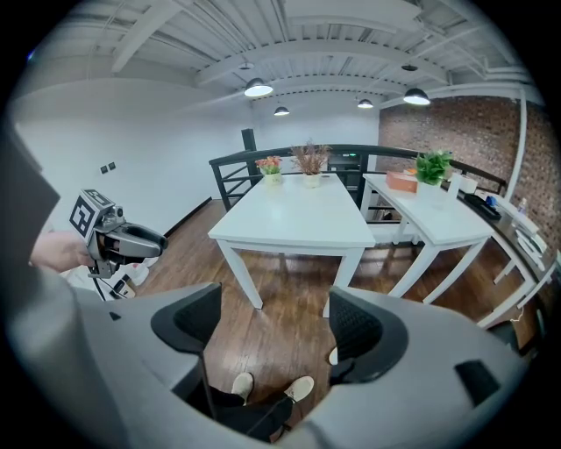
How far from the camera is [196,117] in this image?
7.302 feet

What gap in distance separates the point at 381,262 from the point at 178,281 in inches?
85.20

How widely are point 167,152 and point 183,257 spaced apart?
188.7 cm

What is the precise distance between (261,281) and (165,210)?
2.115 m

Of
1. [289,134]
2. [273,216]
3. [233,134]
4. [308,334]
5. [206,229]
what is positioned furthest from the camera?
[289,134]

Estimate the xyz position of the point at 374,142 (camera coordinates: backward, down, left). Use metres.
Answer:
(-4.343, -3.331, -4.007)

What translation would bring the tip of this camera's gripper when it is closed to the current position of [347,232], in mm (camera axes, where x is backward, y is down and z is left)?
(-308, -17, -237)

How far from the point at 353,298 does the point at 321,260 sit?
4.319ft

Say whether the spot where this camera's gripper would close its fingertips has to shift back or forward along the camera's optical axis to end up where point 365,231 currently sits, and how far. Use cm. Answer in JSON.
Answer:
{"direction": "forward", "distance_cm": 29.9}

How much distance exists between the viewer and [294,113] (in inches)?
168.61

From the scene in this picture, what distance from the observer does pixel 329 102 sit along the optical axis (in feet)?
12.613

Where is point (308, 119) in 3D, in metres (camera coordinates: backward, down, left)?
(-4.347, -3.982, -1.134)

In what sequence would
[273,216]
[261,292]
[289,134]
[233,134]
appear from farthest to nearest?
1. [289,134]
2. [233,134]
3. [261,292]
4. [273,216]

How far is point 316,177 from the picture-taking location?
2.456ft

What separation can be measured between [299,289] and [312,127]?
5628 mm

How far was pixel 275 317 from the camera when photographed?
87.3cm

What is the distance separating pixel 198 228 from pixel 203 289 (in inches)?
95.56

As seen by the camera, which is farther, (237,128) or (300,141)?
(300,141)

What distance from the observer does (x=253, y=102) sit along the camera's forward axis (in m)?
4.164

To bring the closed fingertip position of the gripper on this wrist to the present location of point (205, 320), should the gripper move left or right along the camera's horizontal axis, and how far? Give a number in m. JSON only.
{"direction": "left", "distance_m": 0.036}

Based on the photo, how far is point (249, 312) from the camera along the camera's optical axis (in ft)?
3.026

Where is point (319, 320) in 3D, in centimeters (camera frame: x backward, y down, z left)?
(-81.1, 71.6, -29.4)

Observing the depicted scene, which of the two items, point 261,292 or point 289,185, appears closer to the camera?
point 289,185

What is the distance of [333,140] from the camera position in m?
4.640

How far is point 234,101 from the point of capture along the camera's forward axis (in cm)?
336.2

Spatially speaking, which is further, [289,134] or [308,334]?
[289,134]

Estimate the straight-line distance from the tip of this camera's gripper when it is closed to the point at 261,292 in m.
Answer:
1.121
